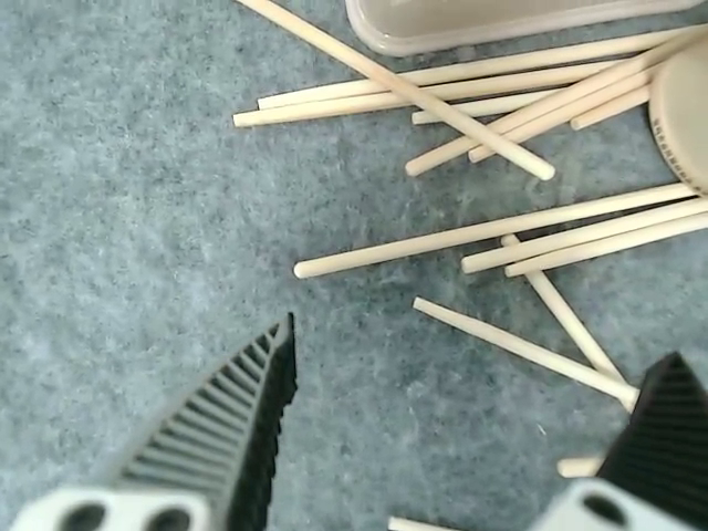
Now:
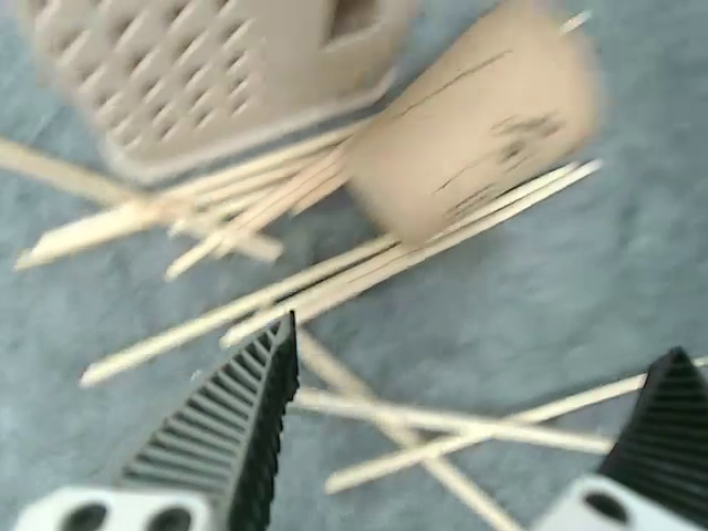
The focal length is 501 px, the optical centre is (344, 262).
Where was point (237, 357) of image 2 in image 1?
on the gripper
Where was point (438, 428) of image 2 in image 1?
hidden
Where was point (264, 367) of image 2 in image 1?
on the gripper
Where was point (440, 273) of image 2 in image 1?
out of view
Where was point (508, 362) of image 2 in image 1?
out of view
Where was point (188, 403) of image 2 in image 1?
on the gripper
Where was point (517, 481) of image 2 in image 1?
out of view
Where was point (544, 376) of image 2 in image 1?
out of view
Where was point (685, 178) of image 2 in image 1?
out of view
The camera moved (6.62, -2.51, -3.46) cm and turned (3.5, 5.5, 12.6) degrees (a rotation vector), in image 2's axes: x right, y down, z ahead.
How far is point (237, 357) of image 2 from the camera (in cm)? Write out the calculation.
In image 1: it moves with the camera, so can't triangulate
Depth by eye ~ 11.1 cm
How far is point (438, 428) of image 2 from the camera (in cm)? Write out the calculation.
In image 1: hidden, so can't triangulate
Depth by eye ~ 20.6 cm
